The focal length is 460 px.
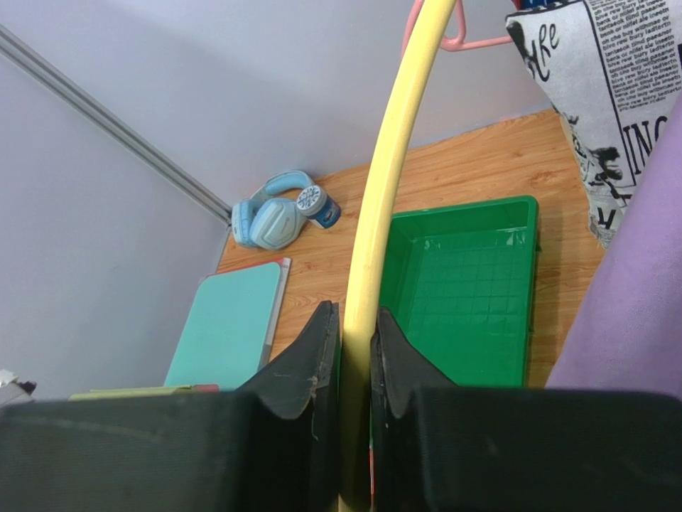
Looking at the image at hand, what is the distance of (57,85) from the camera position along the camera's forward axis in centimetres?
92.1

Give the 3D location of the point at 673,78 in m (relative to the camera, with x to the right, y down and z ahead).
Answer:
(0.198, -0.106, 0.263)

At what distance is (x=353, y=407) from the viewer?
0.105m

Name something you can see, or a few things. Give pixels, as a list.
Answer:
- yellow hanger (388,181)

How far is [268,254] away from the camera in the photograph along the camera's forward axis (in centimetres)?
102.0

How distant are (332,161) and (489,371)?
1.917 feet

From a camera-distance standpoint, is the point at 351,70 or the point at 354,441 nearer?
the point at 354,441

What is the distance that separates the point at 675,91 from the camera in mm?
268

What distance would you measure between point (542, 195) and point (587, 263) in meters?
0.142

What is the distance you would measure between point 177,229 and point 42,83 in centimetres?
39.5

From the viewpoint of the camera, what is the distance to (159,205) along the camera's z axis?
3.584 feet

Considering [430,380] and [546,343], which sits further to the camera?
[546,343]

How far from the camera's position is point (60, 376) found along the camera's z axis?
866 mm

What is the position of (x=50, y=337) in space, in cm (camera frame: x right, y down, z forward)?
(-53.9, 15.1, 86.3)

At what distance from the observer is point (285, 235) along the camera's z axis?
957 mm

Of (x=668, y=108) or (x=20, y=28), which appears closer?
(x=668, y=108)

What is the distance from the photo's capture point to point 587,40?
26.8 centimetres

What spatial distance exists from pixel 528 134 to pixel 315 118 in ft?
1.313
